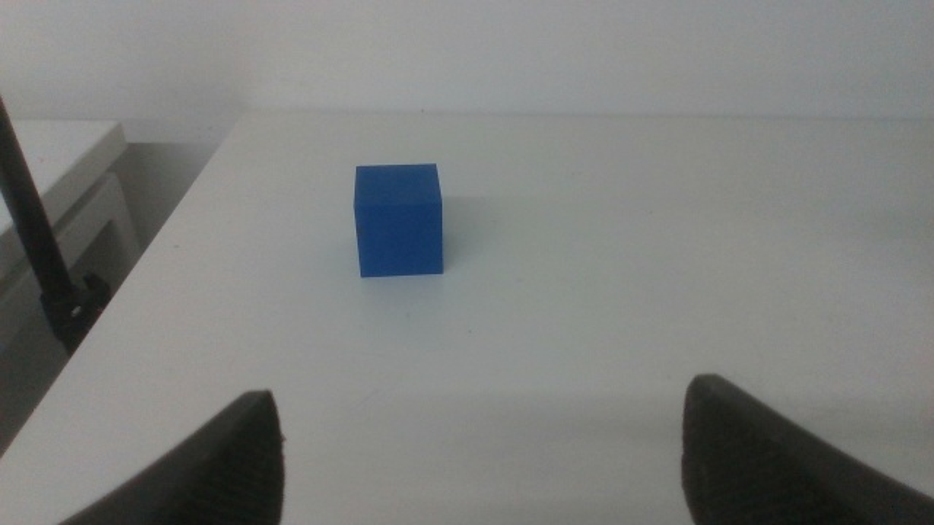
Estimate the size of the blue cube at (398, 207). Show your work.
True size ~ 6.8 cm
Edges: (397, 165), (400, 274)
Size in pixels = sqrt((400 - 397)**2 + (274 - 165)**2) = 109 px
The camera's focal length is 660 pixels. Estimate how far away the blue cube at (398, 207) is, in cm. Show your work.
Depth = focal length * true size / size in pixels = 660 * 6.8 / 109 = 41.2 cm
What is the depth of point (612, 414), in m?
0.31
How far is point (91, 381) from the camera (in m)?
0.33
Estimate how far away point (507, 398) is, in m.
0.32
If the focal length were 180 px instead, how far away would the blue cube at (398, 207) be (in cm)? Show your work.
Depth = focal length * true size / size in pixels = 180 * 6.8 / 109 = 11.2 cm
